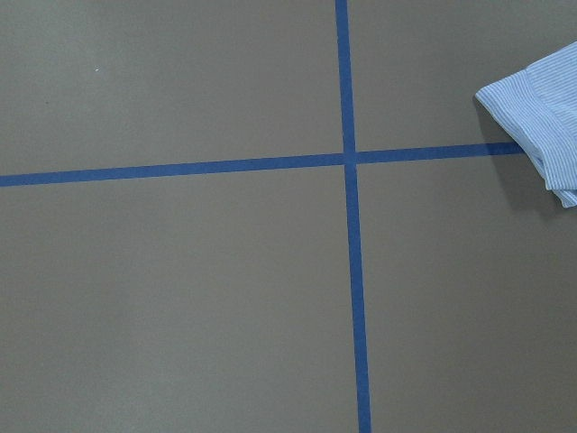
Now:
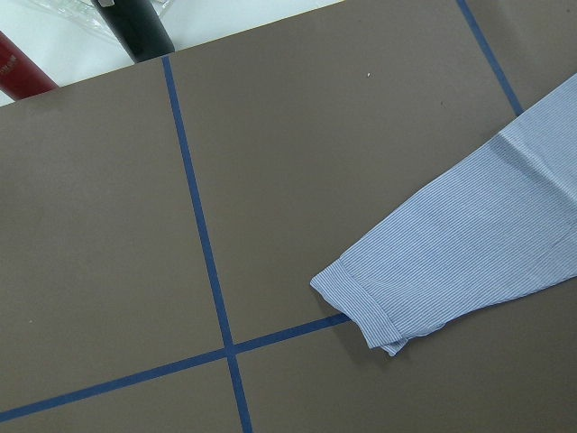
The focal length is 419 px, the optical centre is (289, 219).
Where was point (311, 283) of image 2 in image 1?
[479, 95]
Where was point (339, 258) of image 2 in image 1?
[525, 69]
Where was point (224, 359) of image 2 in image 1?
[341, 166]
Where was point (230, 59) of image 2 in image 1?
out of view
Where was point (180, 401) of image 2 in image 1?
[277, 204]
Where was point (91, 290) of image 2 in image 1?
[181, 45]
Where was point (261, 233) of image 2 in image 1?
[423, 14]
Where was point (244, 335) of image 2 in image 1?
[372, 143]
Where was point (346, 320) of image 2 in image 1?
[514, 152]
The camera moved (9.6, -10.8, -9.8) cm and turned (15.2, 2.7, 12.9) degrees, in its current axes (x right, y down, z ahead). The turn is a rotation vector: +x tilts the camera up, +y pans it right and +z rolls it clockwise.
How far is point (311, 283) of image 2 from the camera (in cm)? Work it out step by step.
Match in image 1: (479, 95)
Lens distortion: small
With the camera's turn undone = (479, 95) rotated by (-15.2, -2.7, -12.9) degrees = (429, 176)
Disparity in x = 429 - 311 = 118 px
Pixels from centre = 429 - 289 = 140 px
Depth = (focal length * move right - pixels from centre * move ahead) / disparity = (419 * 9.6 - 140 * (-9.8)) / 118 = (4022.4 - (-1372)) / 118 = 5394.4 / 118 = 45.7 cm
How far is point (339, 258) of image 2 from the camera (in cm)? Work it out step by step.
Match in image 1: (525, 69)
Lens distortion: small
With the camera's turn undone = (525, 69) rotated by (-15.2, -2.7, -12.9) degrees = (461, 146)
Disparity in x = 461 - 339 = 122 px
Pixels from centre = 461 - 289 = 172 px
Depth = (focal length * move right - pixels from centre * move ahead) / disparity = (419 * 9.6 - 172 * (-9.8)) / 122 = (4022.4 - (-1685.6)) / 122 = 5708 / 122 = 46.8 cm
